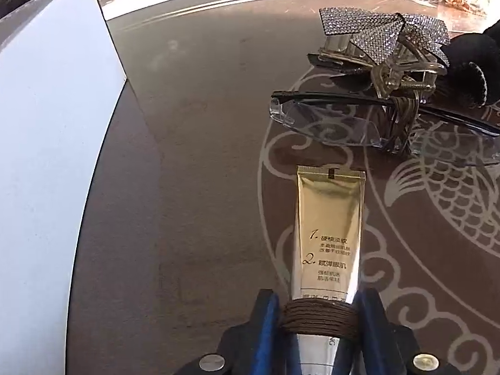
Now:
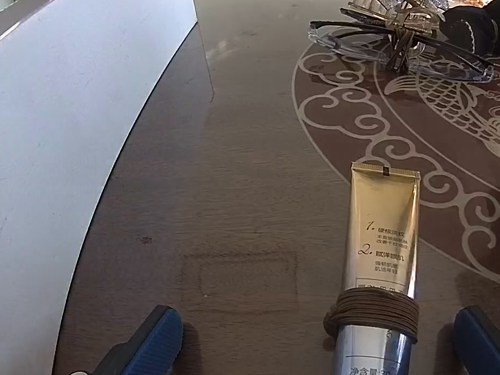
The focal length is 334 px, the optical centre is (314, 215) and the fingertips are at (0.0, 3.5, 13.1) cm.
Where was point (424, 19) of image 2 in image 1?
[425, 70]
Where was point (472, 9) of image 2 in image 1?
[475, 38]
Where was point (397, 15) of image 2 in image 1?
[389, 70]
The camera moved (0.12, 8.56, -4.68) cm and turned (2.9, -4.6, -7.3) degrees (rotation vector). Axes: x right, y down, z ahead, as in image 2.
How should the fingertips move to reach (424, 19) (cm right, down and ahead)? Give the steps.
Match in image 1: (425, 70)
Lens distortion: too large to triangulate
Depth by eye ~ 20.5 cm
Right of the camera ~ 8.1 cm
Down from the camera ~ -14.4 cm
Offset = (right, down, depth) - fingertips = (8.1, -14.4, 20.5) - (0.0, 3.5, 13.1) = (8.1, -17.9, 7.4) cm
Between the fingers? no
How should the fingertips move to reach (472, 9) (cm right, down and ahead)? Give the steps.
Match in image 1: (475, 38)
Lens distortion: too large to triangulate
Depth by eye ~ 22.4 cm
Right of the camera ~ 13.7 cm
Down from the camera ~ -17.8 cm
Offset = (right, down, depth) - fingertips = (13.7, -17.8, 22.4) - (0.0, 3.5, 13.1) = (13.7, -21.3, 9.3) cm
Between the fingers? no
